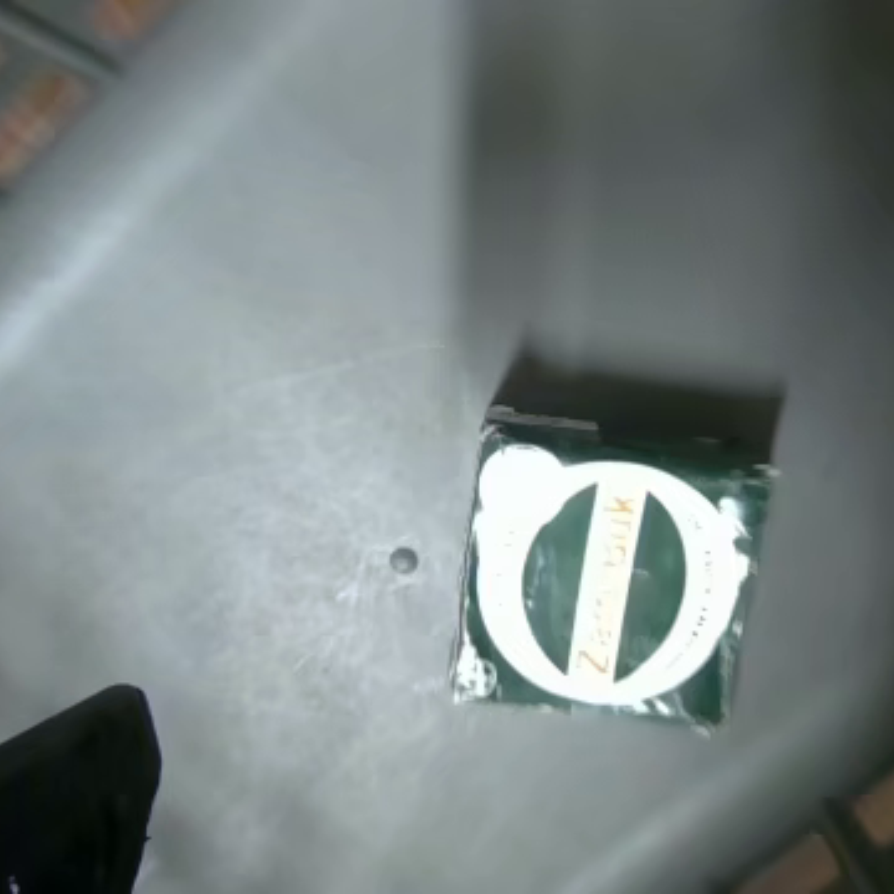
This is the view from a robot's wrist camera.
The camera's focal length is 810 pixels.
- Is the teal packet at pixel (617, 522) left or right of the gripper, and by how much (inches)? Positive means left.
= -0.7
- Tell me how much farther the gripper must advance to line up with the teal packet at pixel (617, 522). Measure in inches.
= 2.9
